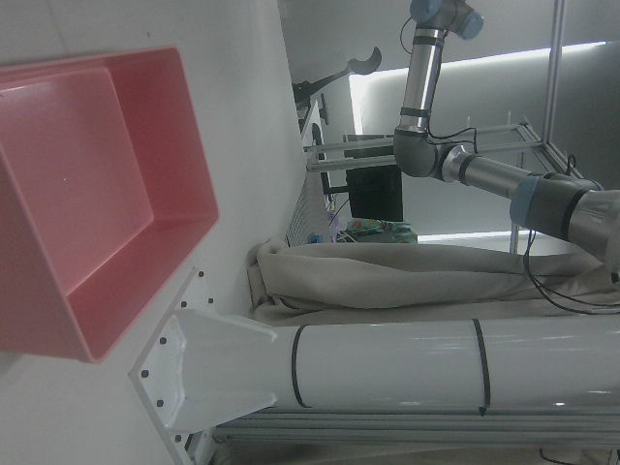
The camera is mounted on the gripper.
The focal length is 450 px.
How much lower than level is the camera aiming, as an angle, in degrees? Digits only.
11
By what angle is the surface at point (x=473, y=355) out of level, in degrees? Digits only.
88
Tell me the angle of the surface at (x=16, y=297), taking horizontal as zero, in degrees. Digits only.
85
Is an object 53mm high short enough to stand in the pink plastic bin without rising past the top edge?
Yep
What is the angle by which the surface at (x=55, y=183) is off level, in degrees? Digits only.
0
